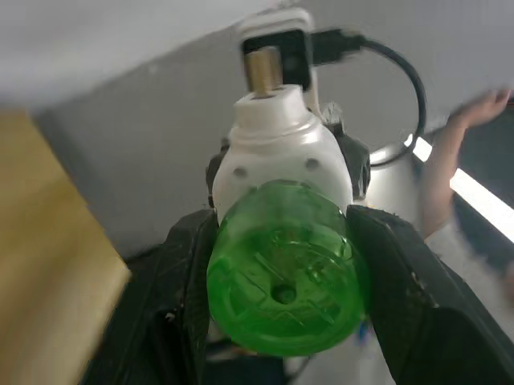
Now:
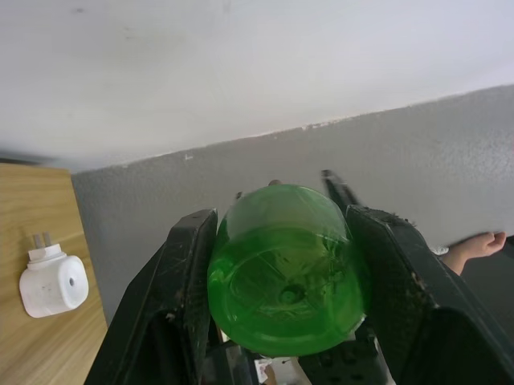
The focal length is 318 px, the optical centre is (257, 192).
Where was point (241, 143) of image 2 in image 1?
[206, 41]
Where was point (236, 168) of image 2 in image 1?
[207, 72]
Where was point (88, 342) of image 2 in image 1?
[99, 270]
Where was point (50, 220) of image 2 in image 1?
[19, 168]
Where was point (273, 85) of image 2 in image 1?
out of view
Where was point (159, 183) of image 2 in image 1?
[130, 103]
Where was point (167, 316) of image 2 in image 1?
on the gripper
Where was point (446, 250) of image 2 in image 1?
[444, 121]
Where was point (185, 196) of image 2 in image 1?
[162, 112]
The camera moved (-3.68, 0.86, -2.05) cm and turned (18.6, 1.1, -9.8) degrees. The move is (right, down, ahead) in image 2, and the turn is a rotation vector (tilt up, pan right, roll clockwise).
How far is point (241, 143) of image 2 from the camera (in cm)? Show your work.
In image 1: (206, 41)
Lens distortion: small
Without the rotation = (206, 41) rotated by (-18.6, -1.1, 9.8) degrees = (221, 147)
Shift in x = 221 − 241 = -20 px
Pixels from centre = 221 − 257 = -36 px
Depth = (focal length × move right − pixels from centre × move ahead) / shift = (318 × (-3.68) − (-36) × (-2.05)) / (-20) = (-1170.24 − 73.8) / (-20) = -1244.04 / (-20) = 62.2 cm
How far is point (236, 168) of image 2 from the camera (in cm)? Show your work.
In image 1: (207, 72)
Lens distortion: small
Without the rotation = (207, 72) rotated by (-18.6, -1.1, 9.8) degrees = (216, 173)
Shift in x = 216 − 236 = -20 px
Pixels from centre = 216 − 257 = -41 px
Depth = (focal length × move right − pixels from centre × move ahead) / shift = (318 × (-3.68) − (-41) × (-2.05)) / (-20) = (-1170.24 − 84.05) / (-20) = -1254.29 / (-20) = 62.7 cm
